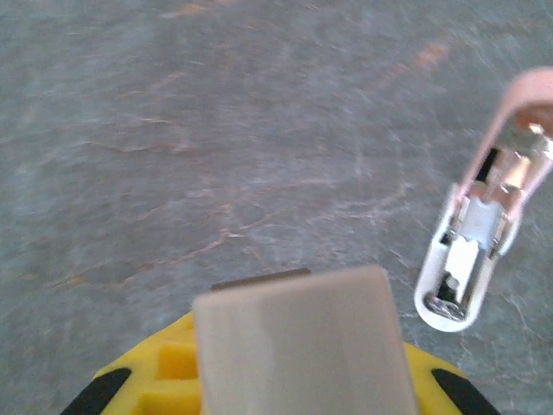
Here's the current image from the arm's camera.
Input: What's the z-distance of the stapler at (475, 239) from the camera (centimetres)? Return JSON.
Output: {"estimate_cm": 14.4}
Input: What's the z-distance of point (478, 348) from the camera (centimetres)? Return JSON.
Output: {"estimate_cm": 15.5}
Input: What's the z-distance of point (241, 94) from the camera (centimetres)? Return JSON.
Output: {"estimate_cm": 21.5}
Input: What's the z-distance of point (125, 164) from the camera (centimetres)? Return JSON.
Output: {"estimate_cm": 23.7}
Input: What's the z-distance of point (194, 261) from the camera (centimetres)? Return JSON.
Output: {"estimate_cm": 20.9}
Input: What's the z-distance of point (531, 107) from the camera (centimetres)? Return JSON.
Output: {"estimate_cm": 10.2}
